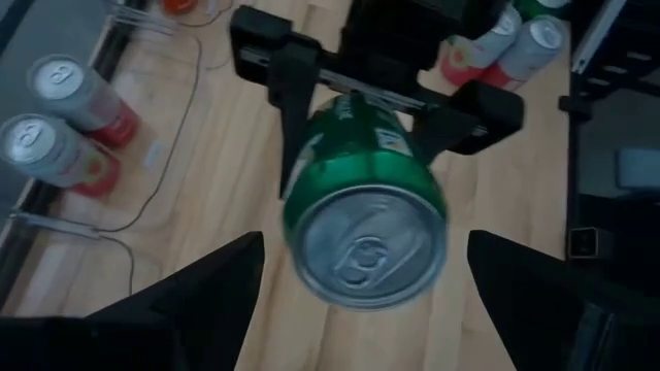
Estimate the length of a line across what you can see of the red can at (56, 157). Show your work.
True span ≈ 6.2 cm
Endpoints: (47, 181), (69, 127)
Span in pixels = √((69 − 47)² + (181 − 127)²) = 58 px
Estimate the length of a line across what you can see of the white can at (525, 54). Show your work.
True span ≈ 5.4 cm
Endpoints: (512, 44), (541, 67)
Span in pixels = √((541 − 512)² + (67 − 44)²) = 37 px
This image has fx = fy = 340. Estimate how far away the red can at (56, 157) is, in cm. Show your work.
Depth = focal length × true span ÷ span in pixels = 340 × 6.2 ÷ 58 = 36.3 cm
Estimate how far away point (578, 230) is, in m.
0.488
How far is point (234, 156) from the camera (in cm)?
47.9
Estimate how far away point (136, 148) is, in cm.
46.4
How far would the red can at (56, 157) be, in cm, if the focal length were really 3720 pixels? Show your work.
Depth = focal length × true span ÷ span in pixels = 3720 × 6.2 ÷ 58 = 397.7 cm
